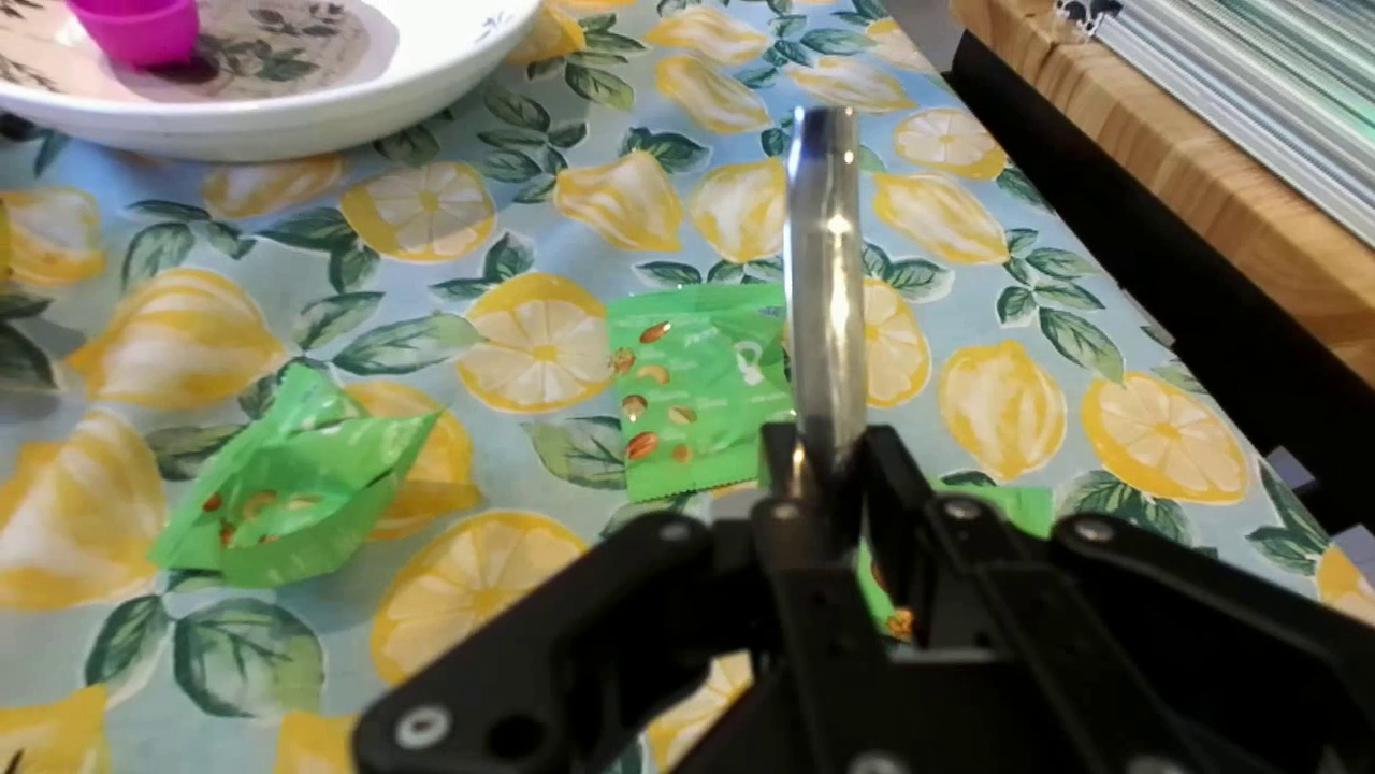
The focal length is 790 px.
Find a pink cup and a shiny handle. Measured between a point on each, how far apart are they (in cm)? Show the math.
Pink cup: at (145, 30), depth ≈ 40.5 cm
Shiny handle: at (823, 243), depth ≈ 15.8 cm
Offset in the image plane ≈ 34.3 cm
Depth offset = 40.5 - 15.8 = 24.7 cm
Distance = √(offset in the image plane² + depth offset²) = √(34.3² + 24.7²) = 42.3 cm
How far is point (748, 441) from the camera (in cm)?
33.3
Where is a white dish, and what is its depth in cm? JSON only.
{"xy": [317, 73], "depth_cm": 45.0}
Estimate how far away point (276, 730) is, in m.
0.249
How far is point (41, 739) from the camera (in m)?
0.237
